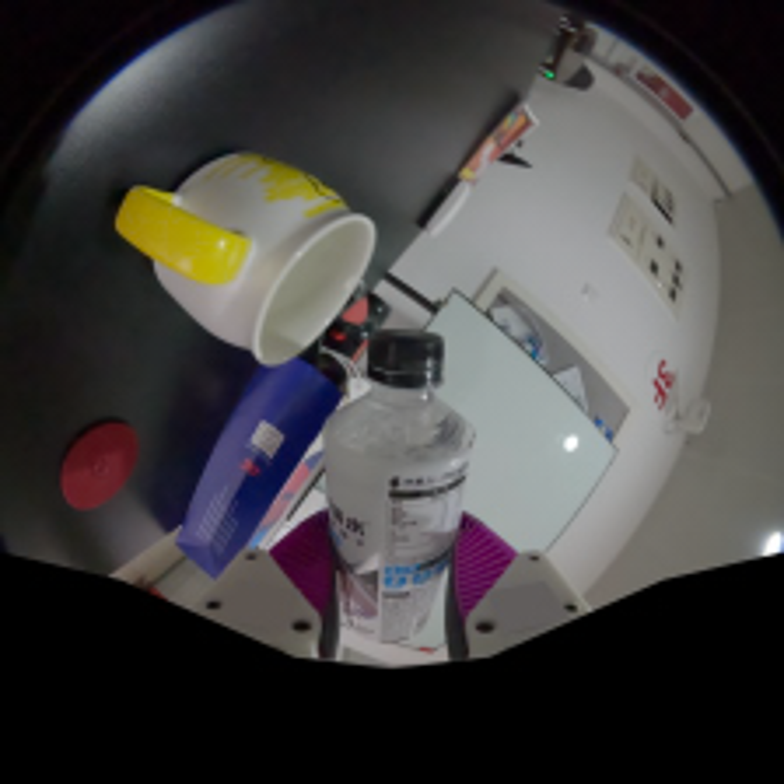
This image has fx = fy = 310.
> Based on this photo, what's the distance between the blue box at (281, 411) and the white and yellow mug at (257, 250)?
That's roughly 27.6 centimetres.
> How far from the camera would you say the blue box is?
About 33.9 centimetres.
